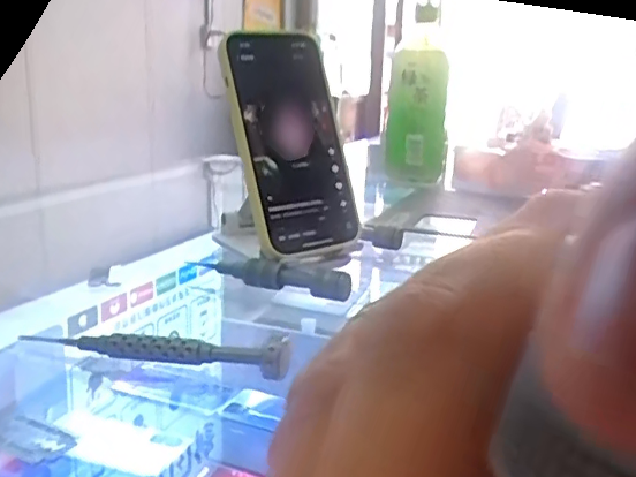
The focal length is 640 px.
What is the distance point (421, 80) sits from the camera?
0.730 meters

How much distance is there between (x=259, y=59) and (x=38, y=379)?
1611 mm

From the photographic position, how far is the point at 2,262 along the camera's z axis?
1692 mm

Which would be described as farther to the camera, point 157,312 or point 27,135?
point 157,312

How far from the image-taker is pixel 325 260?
1.433 ft

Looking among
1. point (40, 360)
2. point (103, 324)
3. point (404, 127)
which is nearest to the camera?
point (404, 127)

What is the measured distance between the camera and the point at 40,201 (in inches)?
70.81

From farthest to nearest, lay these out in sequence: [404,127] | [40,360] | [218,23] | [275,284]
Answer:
[218,23]
[40,360]
[404,127]
[275,284]

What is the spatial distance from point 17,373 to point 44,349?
0.308 ft

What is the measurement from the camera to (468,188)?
86.8 cm

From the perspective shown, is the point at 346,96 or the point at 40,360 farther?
the point at 346,96

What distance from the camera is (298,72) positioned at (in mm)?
429

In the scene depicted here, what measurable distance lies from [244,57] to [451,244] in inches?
10.00

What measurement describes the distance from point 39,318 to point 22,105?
24.32 inches

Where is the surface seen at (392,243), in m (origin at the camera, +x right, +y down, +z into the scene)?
(0.057, 0.004, 0.488)

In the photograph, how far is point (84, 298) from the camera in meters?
2.046

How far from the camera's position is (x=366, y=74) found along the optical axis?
279.5 cm

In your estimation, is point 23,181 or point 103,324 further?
point 103,324

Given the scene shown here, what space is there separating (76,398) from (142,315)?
396mm

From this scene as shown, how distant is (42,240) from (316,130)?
1568 millimetres

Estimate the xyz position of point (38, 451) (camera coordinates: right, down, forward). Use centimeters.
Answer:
(-78.2, 59.5, 178.8)

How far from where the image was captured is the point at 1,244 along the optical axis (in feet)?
5.559

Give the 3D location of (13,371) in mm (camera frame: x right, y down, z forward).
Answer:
(-809, 353, 1695)
